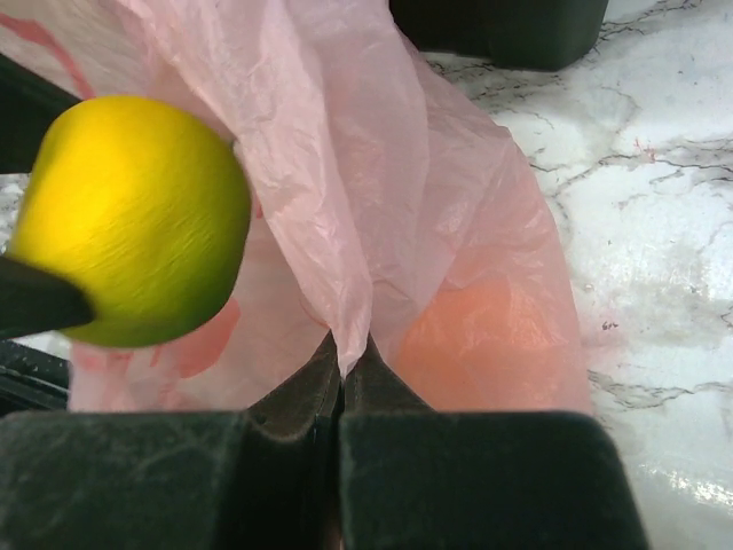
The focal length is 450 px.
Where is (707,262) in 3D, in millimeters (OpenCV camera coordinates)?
(169, -7, 223)

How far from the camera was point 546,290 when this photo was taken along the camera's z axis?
0.24m

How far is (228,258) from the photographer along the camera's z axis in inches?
5.00

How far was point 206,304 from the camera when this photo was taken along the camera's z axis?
12.7cm

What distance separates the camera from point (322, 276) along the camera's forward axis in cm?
11.4

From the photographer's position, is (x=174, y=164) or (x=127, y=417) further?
(x=174, y=164)

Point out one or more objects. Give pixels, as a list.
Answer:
- bag (345, 207)

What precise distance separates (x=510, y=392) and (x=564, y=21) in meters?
0.18

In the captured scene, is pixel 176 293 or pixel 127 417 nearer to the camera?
pixel 127 417

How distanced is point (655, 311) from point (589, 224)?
5.6 centimetres

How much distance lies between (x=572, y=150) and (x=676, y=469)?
0.17m

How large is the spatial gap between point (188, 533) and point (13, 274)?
3.77 inches

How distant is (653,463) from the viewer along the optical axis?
220 millimetres

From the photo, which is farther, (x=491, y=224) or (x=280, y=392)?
(x=491, y=224)

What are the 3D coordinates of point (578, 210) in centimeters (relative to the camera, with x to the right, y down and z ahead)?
(11.5, -3.7, 24.6)

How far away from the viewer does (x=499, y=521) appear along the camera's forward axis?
29 millimetres

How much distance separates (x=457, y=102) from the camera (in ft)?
0.86

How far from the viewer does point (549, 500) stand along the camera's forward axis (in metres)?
0.03
